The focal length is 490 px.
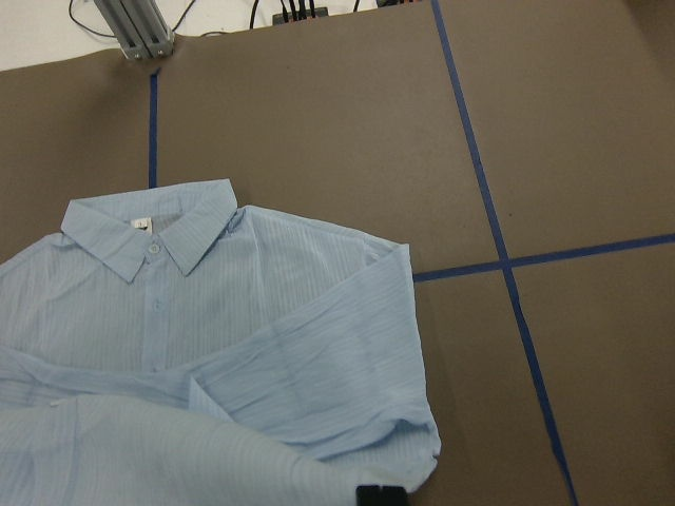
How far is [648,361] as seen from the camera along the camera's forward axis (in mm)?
488

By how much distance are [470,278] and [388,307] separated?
97mm

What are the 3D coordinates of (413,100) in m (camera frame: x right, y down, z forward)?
(0.097, -0.194, 0.627)

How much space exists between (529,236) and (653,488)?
0.875 feet

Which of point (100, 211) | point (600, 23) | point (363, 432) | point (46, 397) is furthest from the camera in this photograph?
point (600, 23)

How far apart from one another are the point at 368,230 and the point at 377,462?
247 mm

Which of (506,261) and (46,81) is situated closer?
(506,261)

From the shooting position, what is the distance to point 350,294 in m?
0.530

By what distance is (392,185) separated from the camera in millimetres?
584

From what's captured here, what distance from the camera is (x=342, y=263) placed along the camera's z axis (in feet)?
1.797

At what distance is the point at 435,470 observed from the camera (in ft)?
1.527

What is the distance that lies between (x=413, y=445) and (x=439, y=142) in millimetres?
350

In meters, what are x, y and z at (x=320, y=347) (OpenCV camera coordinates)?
(-0.020, 0.101, 0.515)

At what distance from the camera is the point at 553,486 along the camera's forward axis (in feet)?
1.485

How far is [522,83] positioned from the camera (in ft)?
2.047

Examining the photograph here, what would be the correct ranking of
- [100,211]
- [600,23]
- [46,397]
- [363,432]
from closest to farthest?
[363,432], [46,397], [100,211], [600,23]

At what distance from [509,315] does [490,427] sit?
0.116 meters

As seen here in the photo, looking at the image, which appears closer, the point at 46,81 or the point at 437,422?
the point at 437,422

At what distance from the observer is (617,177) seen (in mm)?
565

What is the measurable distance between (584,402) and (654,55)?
45.7 centimetres

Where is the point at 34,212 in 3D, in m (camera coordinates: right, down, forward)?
(-0.380, -0.049, 0.607)

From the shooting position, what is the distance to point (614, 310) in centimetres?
50.9

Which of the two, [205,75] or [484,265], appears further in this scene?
[205,75]
